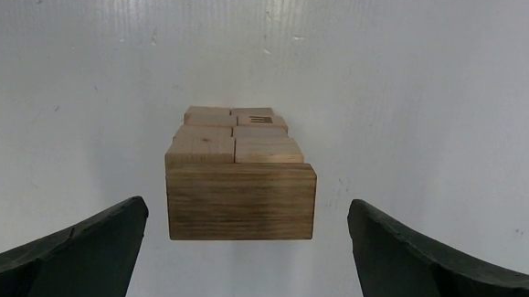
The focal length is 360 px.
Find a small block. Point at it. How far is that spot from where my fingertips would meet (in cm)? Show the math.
Where the fingertips would meet: pixel (245, 205), depth ≈ 14.9 cm
Small block: pixel (249, 149), depth ≈ 16.0 cm
Forward = object depth − fingertip depth = 16.0 − 14.9 = 1.1 cm
Right of the fingertips ≈ 0.1 cm
Down from the fingertips ≈ -2.4 cm
Distance = √(forward² + right² + down²) = √(1.1² + 0.1² + (-2.4)²) = 2.6 cm
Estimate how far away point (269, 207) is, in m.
0.145
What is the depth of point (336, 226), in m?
0.301
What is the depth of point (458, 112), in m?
0.275
